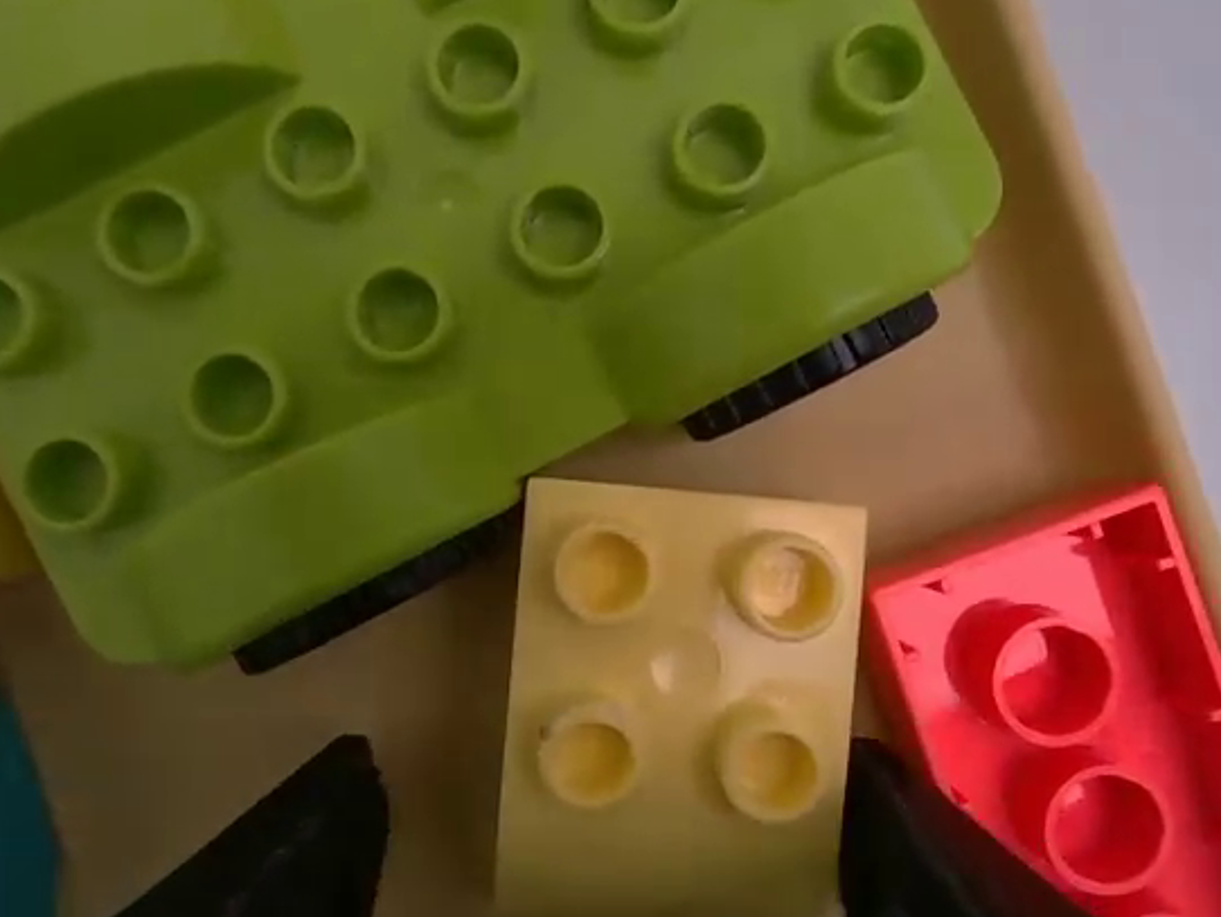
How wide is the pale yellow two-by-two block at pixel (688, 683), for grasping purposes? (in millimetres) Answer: 32 millimetres
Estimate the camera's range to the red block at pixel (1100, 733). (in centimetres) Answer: 9.0 centimetres
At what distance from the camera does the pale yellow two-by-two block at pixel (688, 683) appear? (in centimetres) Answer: 8.1 centimetres
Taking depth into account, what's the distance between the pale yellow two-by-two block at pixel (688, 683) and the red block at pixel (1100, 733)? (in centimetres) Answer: 4.5 centimetres
